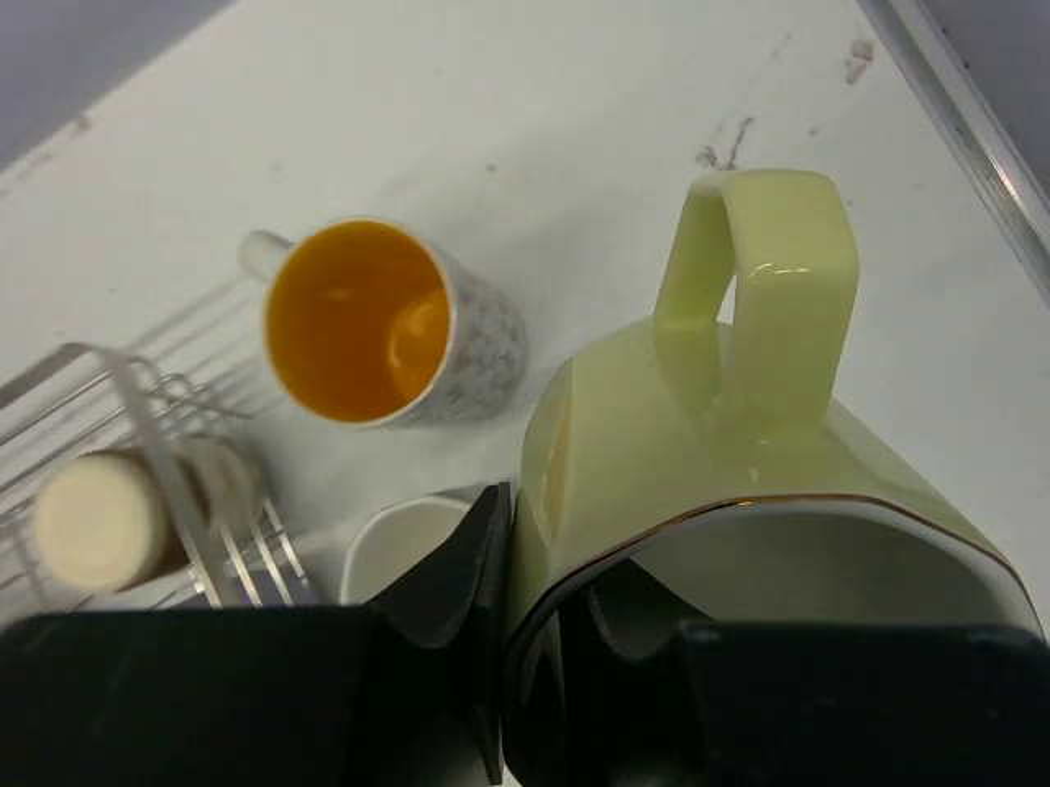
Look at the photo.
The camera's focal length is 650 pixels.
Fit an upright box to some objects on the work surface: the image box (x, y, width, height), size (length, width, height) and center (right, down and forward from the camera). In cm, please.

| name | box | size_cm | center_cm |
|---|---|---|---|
| white cup | [238, 216, 289, 212] | [11.9, 7.8, 11.5] | [-5.5, -4.1, 32.4] |
| white patterned mug | [238, 216, 289, 212] | [11.1, 8.4, 12.3] | [-6.3, -2.7, 32.1] |

